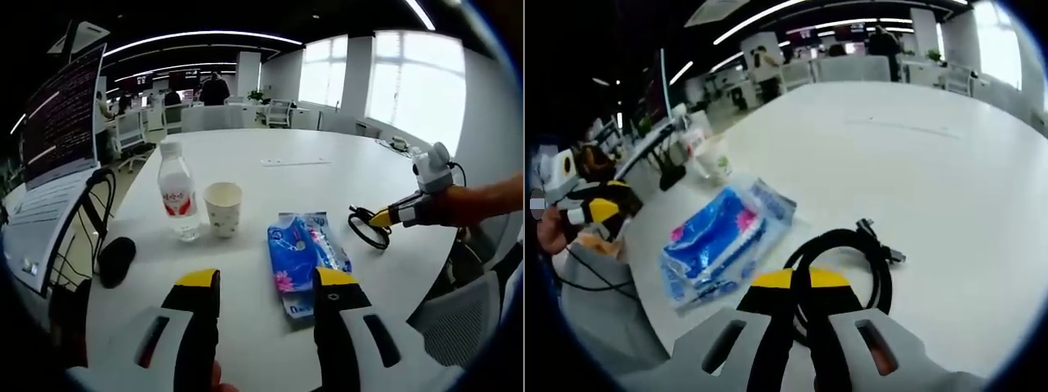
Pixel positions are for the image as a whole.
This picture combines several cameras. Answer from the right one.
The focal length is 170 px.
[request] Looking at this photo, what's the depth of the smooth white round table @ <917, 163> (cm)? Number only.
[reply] 22.4
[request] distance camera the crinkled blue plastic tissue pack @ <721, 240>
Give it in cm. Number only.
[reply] 19.5
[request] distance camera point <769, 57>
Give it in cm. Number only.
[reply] 240.3
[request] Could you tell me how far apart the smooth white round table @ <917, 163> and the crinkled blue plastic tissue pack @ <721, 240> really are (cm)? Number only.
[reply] 30.7
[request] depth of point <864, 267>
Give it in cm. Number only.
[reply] 14.7
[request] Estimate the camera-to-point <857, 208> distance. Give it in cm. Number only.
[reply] 20.0
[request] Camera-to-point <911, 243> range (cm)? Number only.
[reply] 14.6
